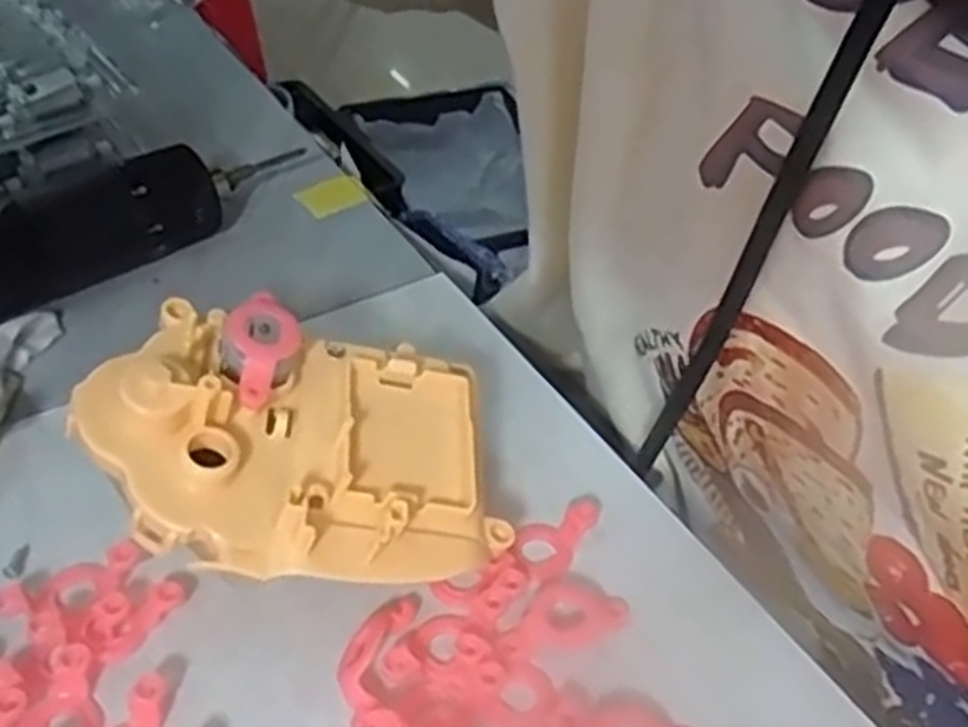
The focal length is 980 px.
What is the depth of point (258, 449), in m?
0.220
